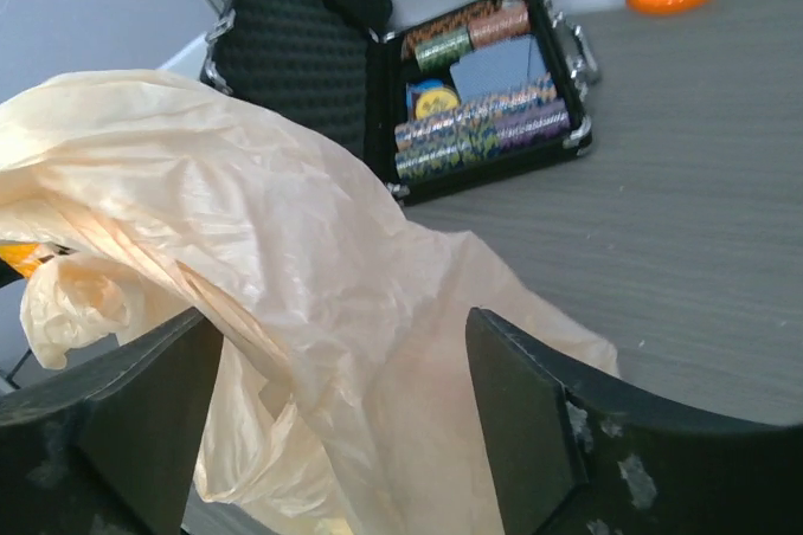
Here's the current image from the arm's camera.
Q: Tell me if the tool tip is pointed at the plastic bag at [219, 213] with no more than 20 mm of miss. Answer in JSON.
A: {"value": false}
Q: Determine if the end effector, advanced 10 mm along its pointing direction, would still be short of the plastic bag. Answer in JSON.
A: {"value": true}
